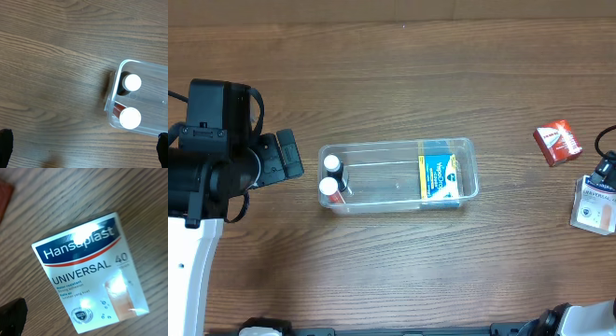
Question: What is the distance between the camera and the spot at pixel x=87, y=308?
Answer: 14.9 cm

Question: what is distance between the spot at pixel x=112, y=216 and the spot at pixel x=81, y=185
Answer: 5.4 cm

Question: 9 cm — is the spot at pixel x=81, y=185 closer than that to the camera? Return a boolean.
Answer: False

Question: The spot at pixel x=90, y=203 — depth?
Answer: 15.7 cm

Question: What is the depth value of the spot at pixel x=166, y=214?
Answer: 15.1 cm

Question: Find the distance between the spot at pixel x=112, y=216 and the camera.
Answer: 12.4 cm

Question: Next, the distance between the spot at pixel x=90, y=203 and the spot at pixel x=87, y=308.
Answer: 10.7 cm

